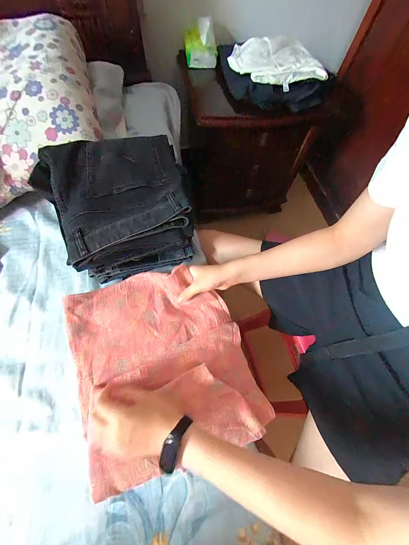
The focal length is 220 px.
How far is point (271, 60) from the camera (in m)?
0.69
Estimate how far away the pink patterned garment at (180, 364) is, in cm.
38.8
